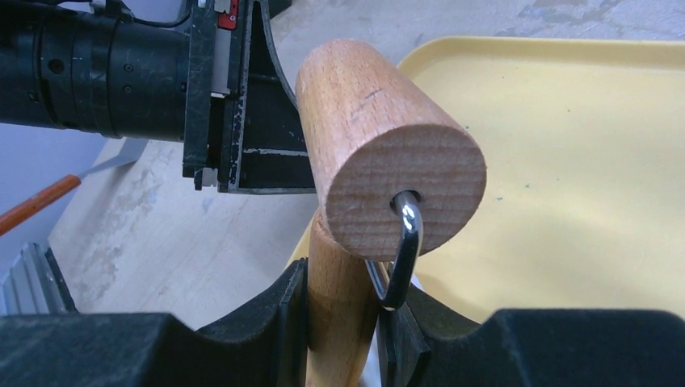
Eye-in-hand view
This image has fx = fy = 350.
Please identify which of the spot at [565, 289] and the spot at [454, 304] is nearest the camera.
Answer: The spot at [565, 289].
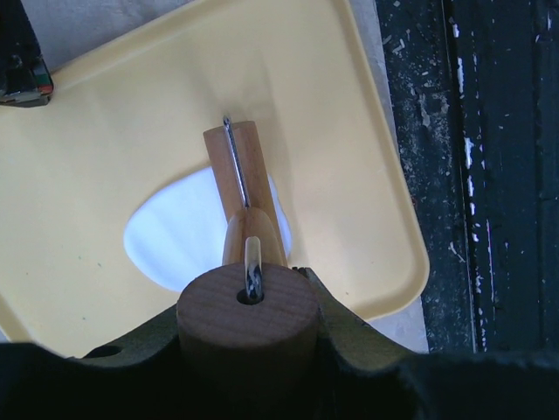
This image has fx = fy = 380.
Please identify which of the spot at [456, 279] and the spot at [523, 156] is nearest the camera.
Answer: The spot at [523, 156].
